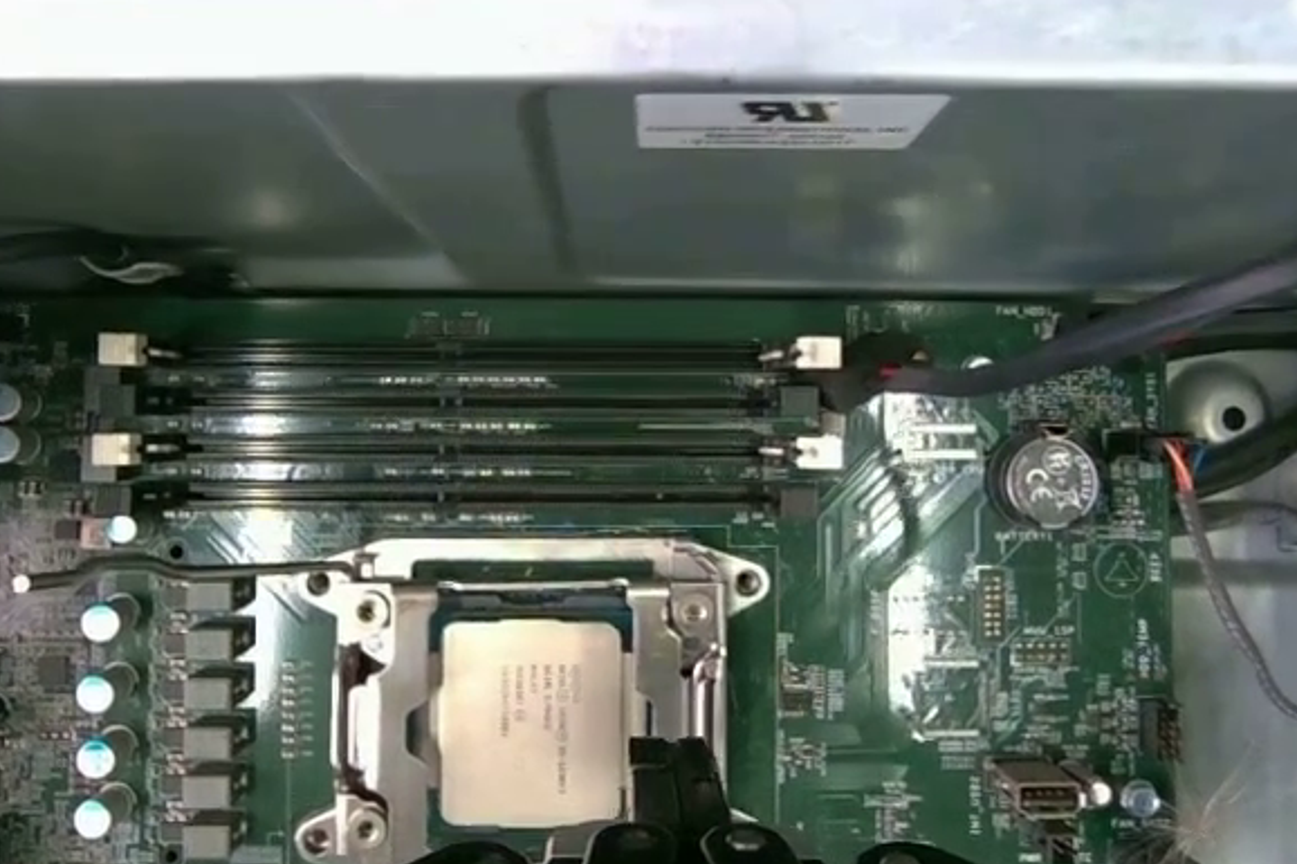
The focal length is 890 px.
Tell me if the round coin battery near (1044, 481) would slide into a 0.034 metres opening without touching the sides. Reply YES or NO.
YES
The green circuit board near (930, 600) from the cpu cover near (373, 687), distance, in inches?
Around 5 inches.
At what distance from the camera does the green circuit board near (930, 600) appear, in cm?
About 20 centimetres.
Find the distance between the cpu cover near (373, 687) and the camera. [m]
Somewhere near 0.18 metres.
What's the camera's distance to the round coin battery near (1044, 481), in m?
That's 0.19 metres.
